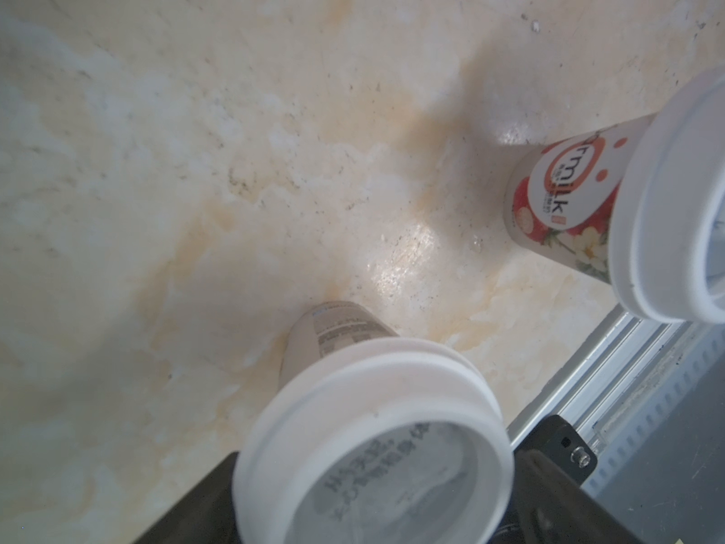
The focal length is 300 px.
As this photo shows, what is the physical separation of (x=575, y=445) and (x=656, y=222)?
0.601 ft

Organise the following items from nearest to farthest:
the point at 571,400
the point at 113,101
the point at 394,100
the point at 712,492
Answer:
the point at 113,101 → the point at 394,100 → the point at 571,400 → the point at 712,492

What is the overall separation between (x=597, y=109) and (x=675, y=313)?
0.107 meters

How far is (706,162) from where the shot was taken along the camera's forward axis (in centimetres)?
7.2

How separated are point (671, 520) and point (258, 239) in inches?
18.83

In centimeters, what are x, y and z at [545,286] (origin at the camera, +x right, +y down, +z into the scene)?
(10.2, 0.8, 16.6)

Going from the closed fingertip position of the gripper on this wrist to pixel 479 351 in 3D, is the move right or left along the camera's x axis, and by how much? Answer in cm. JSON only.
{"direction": "right", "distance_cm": 6.0}

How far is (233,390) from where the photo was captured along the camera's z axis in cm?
12.9

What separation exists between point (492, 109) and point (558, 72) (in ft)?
0.120

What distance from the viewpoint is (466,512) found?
0.262 feet

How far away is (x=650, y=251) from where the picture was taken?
81 mm

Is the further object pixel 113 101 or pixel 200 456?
pixel 200 456

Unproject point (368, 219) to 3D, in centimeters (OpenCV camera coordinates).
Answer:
(0.3, -2.0, 12.8)

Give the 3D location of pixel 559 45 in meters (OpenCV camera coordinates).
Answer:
(0.085, -0.091, 0.132)

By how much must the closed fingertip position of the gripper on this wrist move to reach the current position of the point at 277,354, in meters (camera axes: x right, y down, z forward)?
(-0.040, -0.021, 0.038)

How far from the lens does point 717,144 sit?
0.071 metres

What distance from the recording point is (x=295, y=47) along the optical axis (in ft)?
0.349

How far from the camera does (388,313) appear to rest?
141mm

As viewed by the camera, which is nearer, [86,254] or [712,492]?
[86,254]

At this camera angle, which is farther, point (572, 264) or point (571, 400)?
point (571, 400)

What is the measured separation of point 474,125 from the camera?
13.0cm

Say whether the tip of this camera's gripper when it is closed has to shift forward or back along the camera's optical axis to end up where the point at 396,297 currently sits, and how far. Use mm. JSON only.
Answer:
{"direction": "forward", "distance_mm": 48}

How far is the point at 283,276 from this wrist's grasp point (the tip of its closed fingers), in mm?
70

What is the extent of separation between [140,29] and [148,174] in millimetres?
38

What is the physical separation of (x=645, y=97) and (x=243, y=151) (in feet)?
0.641

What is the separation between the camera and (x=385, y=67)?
0.116 metres

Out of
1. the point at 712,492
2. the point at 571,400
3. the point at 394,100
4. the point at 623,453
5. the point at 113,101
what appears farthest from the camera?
the point at 712,492
